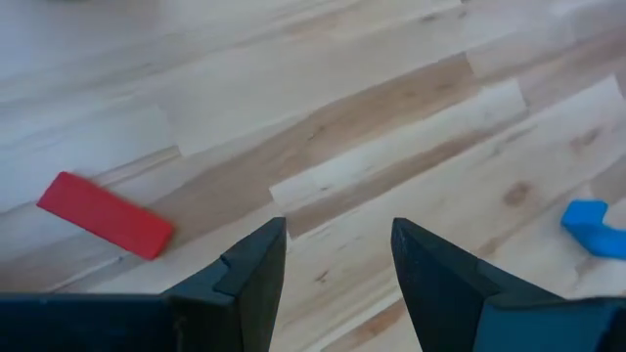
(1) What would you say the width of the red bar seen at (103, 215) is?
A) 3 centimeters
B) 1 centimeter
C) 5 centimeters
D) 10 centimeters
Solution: A
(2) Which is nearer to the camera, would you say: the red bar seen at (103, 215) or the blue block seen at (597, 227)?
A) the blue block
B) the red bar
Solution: B
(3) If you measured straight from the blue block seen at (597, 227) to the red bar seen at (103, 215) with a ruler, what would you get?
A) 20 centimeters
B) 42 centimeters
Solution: B
